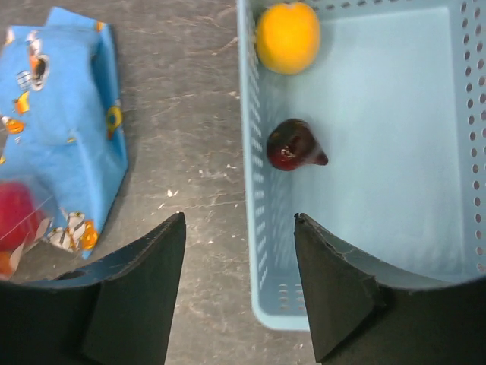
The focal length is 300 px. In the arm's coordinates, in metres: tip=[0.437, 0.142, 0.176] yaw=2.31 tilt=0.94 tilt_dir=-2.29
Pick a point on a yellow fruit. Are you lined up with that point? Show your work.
Yellow fruit: at (287, 36)
Going straight down, the gripper lands at: (256, 209)
Error right in the image ≈ 0.026 m
Error up in the image ≈ 0.150 m
Image right, in the arm's axes = (cos(yaw), sin(yaw)) = (cos(2.31), sin(2.31)) = (-0.674, 0.739)
Image up, in the arm's axes = (-sin(yaw), cos(yaw)) = (-0.739, -0.674)
Move = error right · image right + error up · image up = 0.026 · (-0.674, 0.739) + 0.150 · (-0.739, -0.674) = (-0.128, -0.082) m
New position = tip + move = (0.437, 0.142) + (-0.128, -0.082) = (0.309, 0.060) m
Distance to move = √((-0.128)² + (-0.082)²) = 0.152 m
Lined up (within 0.02 m)? 0.152 ≥ 0.02, so no
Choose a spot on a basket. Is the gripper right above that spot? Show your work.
Basket: at (390, 96)
Going straight down, the gripper lands at: (256, 209)
Error right in the image ≈ 0.129 m
Error up in the image ≈ 0.110 m
Image right, in the arm's axes = (cos(yaw), sin(yaw)) = (cos(2.31), sin(2.31)) = (-0.674, 0.739)
Image up, in the arm's axes = (-sin(yaw), cos(yaw)) = (-0.739, -0.674)
Move = error right · image right + error up · image up = 0.129 · (-0.674, 0.739) + 0.110 · (-0.739, -0.674) = (-0.168, 0.021) m
New position = tip + move = (0.437, 0.142) + (-0.168, 0.021) = (0.269, 0.163) m
Distance to move = √((-0.168)² + 0.021²) = 0.169 m
Lined up (within 0.02 m)? 0.169 ≥ 0.02, so no
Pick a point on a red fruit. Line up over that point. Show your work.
Red fruit: at (292, 147)
Going straight down, the gripper lands at: (256, 209)
Error right in the image ≈ 0.029 m
Error up in the image ≈ 0.054 m
Image right, in the arm's axes = (cos(yaw), sin(yaw)) = (cos(2.31), sin(2.31)) = (-0.674, 0.739)
Image up, in the arm's axes = (-sin(yaw), cos(yaw)) = (-0.739, -0.674)
Move = error right · image right + error up · image up = 0.029 · (-0.674, 0.739) + 0.054 · (-0.739, -0.674) = (-0.059, -0.015) m
New position = tip + move = (0.437, 0.142) + (-0.059, -0.015) = (0.378, 0.127) m
Distance to move = √((-0.059)² + (-0.015)²) = 0.061 m
Lined up before the move (within 0.02 m)? 0.061 ≥ 0.02, so no
